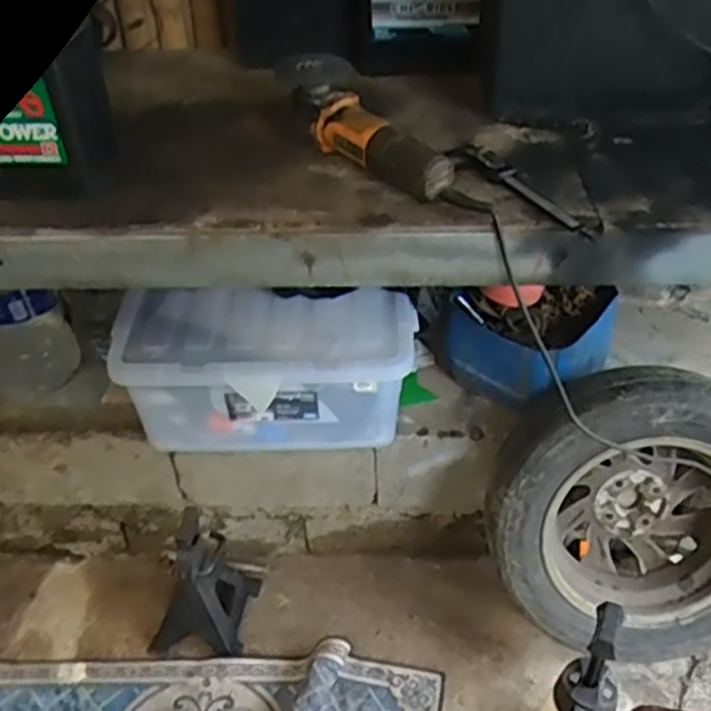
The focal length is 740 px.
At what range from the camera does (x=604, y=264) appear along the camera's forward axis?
87.6 cm

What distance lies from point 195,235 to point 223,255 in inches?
1.58

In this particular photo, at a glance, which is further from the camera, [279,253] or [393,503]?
[393,503]

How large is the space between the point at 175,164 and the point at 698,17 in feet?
2.269

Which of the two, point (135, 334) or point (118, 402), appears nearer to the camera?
point (135, 334)

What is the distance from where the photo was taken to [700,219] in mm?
840

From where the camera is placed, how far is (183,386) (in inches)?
50.76

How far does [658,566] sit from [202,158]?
1172 mm

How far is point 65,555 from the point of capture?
1.716 metres

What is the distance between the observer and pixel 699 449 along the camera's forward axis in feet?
4.160

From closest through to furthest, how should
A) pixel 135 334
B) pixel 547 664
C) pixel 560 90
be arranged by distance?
pixel 560 90 < pixel 135 334 < pixel 547 664

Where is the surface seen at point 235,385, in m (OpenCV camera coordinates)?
(-0.207, 0.052, 1.285)

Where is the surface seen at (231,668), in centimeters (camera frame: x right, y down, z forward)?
(-24.5, 62.3, 147.6)

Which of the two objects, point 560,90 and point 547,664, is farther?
point 547,664

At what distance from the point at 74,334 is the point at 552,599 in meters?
1.096

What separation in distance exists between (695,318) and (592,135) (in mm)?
884

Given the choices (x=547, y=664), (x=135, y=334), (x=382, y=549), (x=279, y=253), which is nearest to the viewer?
(x=279, y=253)

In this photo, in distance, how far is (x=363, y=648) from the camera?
1505mm

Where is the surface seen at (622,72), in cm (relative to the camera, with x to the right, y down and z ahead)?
(36.1, -38.2, 100.4)

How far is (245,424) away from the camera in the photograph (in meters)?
1.380

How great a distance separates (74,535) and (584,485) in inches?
44.09

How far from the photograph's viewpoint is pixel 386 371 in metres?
1.273

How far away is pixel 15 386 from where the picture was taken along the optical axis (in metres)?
1.543
